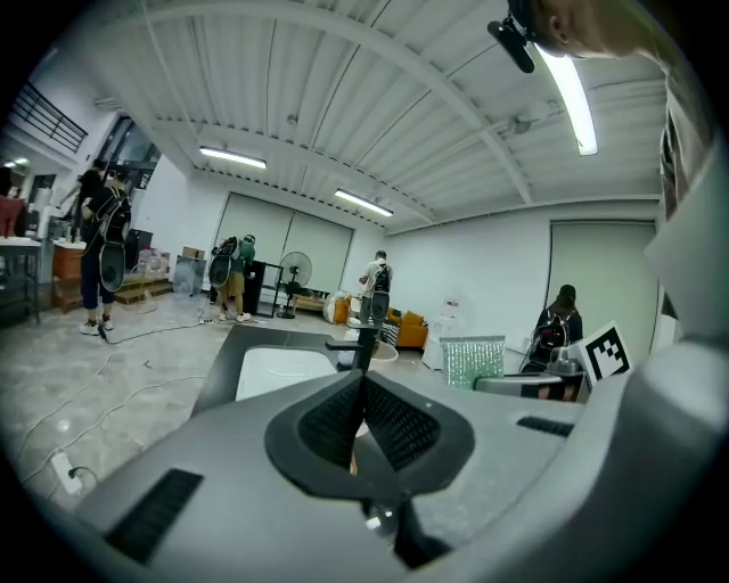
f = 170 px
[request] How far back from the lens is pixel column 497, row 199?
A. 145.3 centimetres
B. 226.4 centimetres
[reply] B. 226.4 centimetres
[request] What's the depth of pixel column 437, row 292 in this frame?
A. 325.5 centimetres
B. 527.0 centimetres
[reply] A. 325.5 centimetres
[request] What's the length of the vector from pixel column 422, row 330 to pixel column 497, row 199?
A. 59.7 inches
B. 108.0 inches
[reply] B. 108.0 inches
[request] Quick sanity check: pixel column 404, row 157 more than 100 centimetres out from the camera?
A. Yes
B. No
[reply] A. Yes
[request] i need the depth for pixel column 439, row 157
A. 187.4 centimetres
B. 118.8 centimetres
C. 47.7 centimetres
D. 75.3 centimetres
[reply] A. 187.4 centimetres
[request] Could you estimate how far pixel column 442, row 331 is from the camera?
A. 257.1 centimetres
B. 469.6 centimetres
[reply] A. 257.1 centimetres
